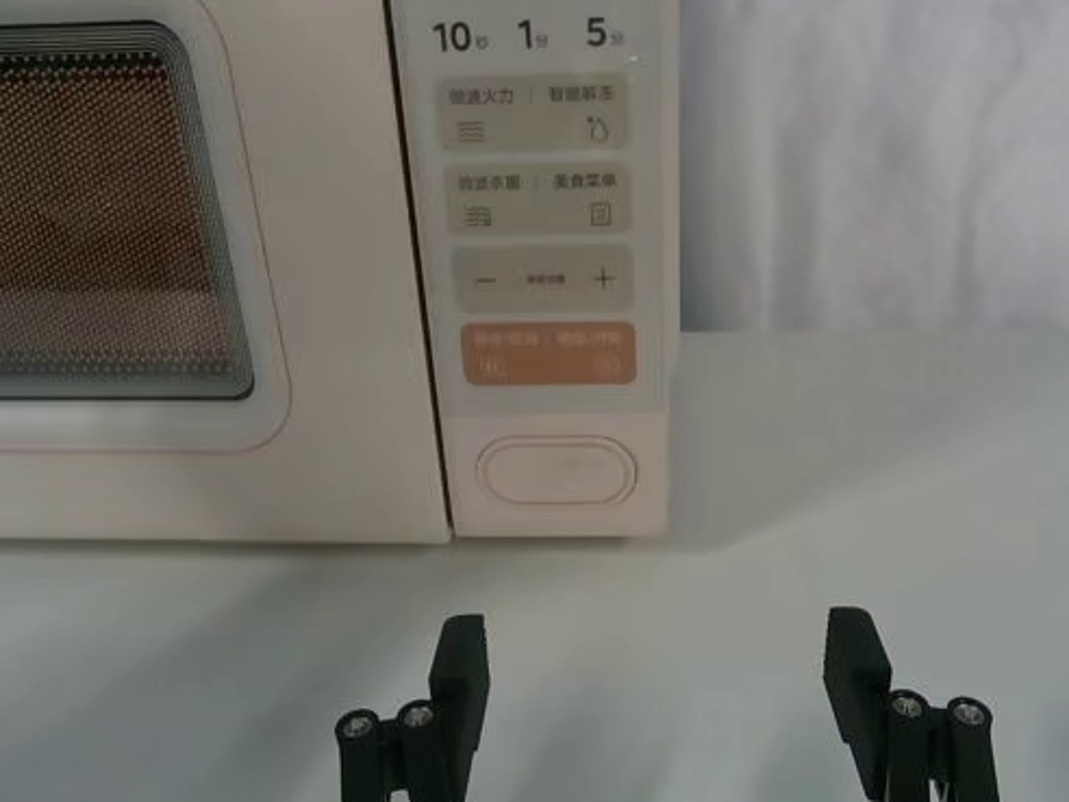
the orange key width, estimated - 2.2cm.
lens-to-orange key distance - 28.7cm.
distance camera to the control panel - 30.7cm.
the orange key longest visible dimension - 5.8cm.
